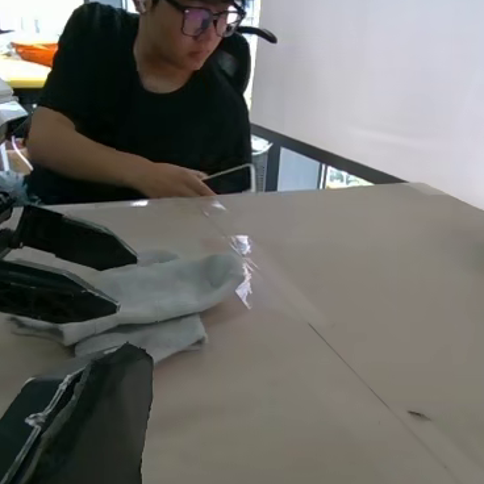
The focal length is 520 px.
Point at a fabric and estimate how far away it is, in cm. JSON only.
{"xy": [162, 293], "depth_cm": 41.5}
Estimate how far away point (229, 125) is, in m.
0.896
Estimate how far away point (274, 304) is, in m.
0.427
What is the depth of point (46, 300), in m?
0.252
